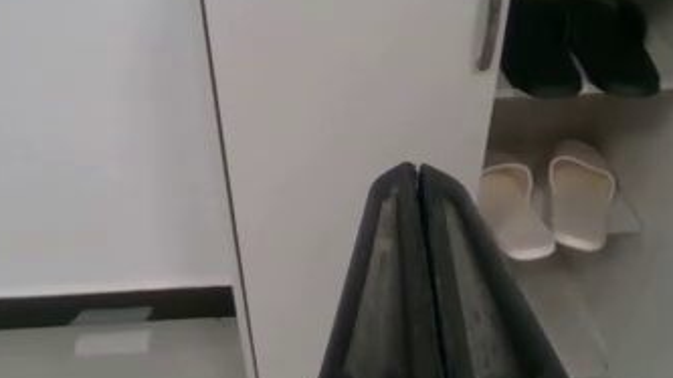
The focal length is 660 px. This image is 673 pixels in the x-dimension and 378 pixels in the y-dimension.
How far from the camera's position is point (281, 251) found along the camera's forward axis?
0.688 meters

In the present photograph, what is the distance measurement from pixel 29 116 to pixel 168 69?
0.619 ft

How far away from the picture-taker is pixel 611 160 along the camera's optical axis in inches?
34.01

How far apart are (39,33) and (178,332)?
503 millimetres

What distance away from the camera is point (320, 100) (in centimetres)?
58.1

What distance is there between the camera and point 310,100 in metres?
0.579

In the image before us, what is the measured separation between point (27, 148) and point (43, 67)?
0.124 m

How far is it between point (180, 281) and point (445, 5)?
2.224 ft

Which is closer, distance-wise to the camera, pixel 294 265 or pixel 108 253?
pixel 294 265

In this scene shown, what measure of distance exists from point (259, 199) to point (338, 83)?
0.143 meters

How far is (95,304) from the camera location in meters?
1.047

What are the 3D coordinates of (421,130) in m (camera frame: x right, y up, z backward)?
(0.079, 0.054, -0.610)

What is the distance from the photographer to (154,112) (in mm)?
865

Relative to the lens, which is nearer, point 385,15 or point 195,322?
point 385,15

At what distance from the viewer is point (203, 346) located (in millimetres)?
1041

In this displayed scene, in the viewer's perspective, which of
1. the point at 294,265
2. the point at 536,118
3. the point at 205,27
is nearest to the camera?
the point at 205,27

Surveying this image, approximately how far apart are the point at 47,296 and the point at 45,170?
0.236 meters

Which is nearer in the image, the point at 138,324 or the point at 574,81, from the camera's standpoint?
the point at 574,81

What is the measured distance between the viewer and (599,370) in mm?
924

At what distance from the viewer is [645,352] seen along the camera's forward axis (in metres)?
0.840

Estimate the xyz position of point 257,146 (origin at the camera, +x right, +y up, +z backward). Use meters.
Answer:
(-0.071, 0.038, -0.602)

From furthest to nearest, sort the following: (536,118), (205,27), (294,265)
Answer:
1. (536,118)
2. (294,265)
3. (205,27)

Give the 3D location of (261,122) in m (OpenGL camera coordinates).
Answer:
(-0.066, 0.058, -0.588)
